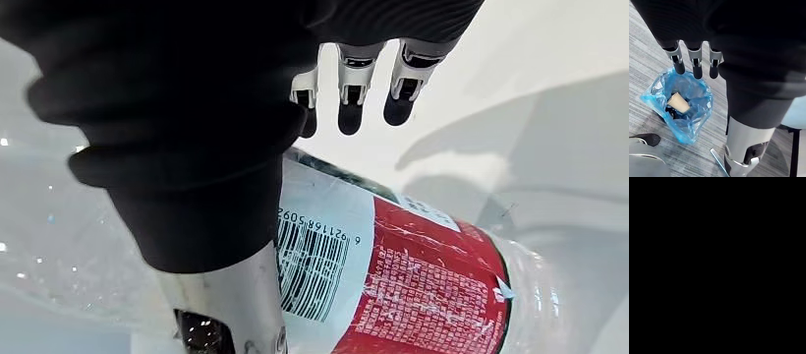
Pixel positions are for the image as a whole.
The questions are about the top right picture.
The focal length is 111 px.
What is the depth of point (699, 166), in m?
0.64
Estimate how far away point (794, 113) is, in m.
0.57
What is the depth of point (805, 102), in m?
0.49
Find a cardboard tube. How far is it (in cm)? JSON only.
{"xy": [680, 102], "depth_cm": 51.5}
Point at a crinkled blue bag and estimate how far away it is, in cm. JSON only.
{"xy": [695, 127], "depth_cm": 48.3}
